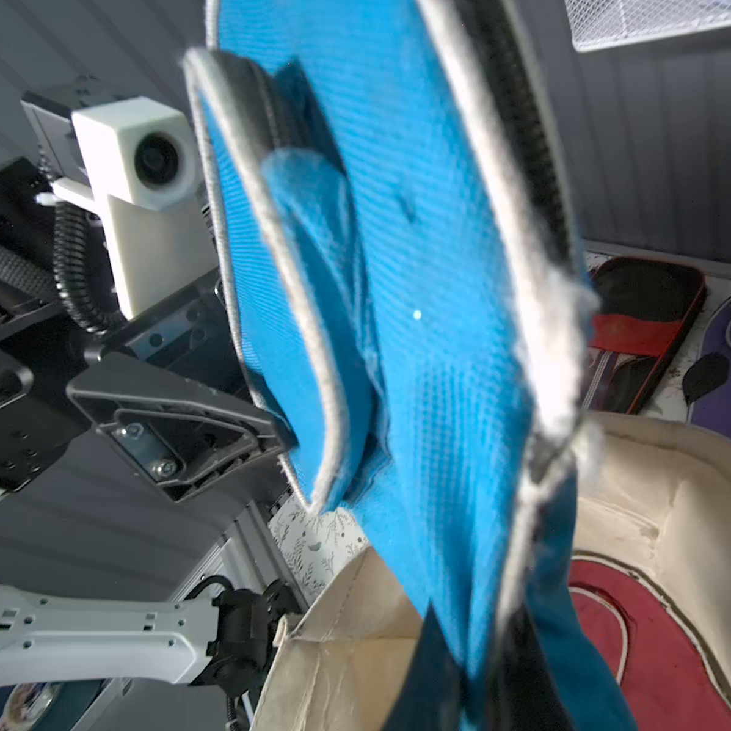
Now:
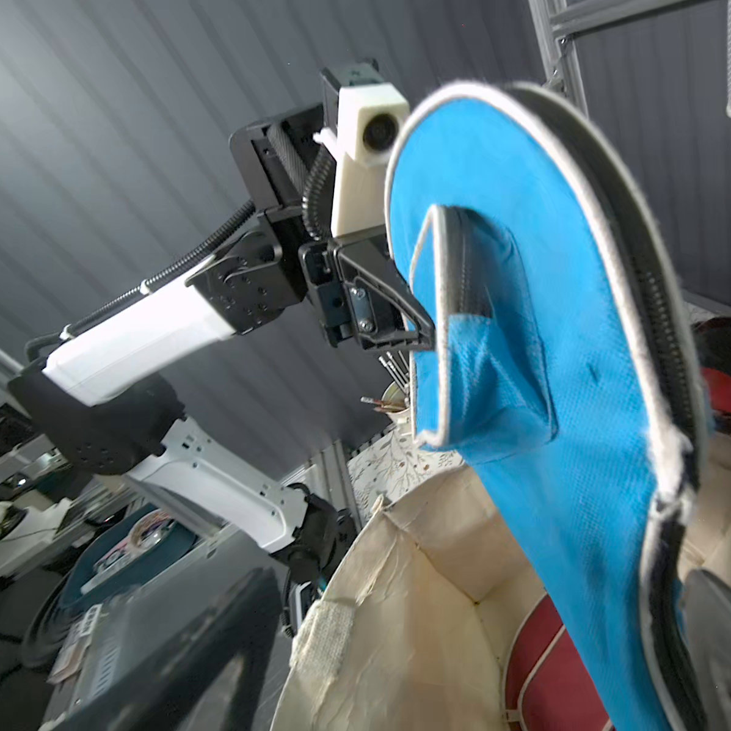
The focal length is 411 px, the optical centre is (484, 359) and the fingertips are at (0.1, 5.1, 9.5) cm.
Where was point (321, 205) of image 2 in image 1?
[92, 286]
